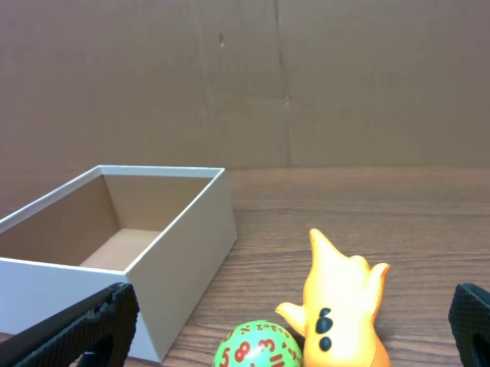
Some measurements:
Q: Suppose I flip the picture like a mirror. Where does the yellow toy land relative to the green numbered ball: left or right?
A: left
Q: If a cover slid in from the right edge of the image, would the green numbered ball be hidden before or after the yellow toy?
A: after
